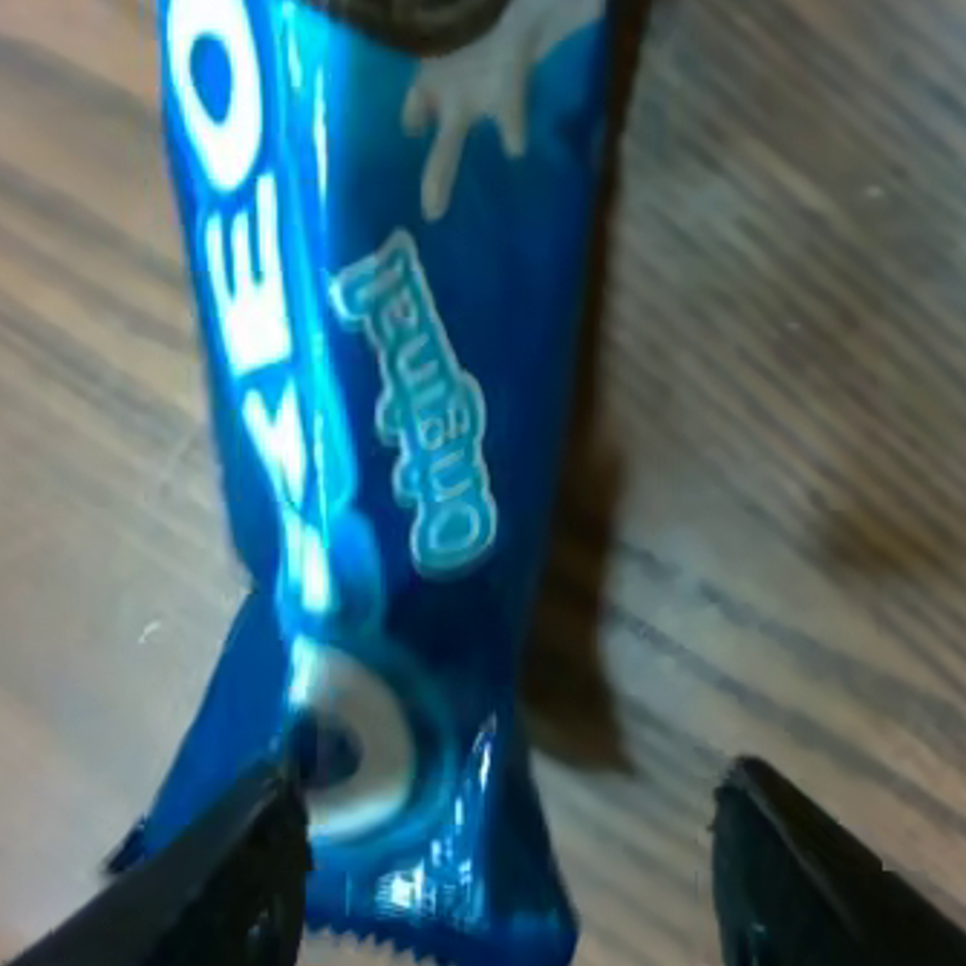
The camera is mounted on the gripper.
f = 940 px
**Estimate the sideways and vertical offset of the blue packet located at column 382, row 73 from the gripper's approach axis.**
0.010 m left, 0.068 m up

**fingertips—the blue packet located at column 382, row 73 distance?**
0.070 m

